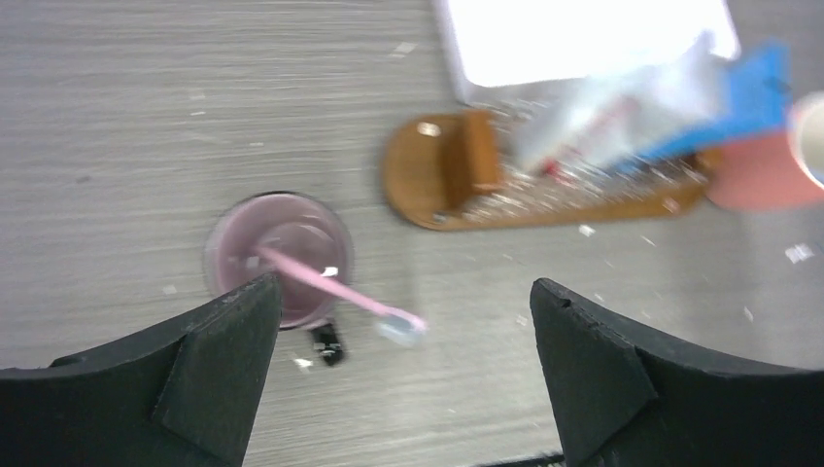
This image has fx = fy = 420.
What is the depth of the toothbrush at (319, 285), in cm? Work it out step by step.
True size ≈ 14.8 cm
Edges: (260, 256), (422, 337)
Size in the image = √((422 − 260)² + (337 − 256)²) = 181 px
Distance = focal length × true size ÷ size in the image = 420 × 14.8 ÷ 181 = 34.3 cm
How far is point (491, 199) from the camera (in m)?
0.292
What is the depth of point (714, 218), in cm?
41.7
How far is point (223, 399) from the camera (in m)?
0.104
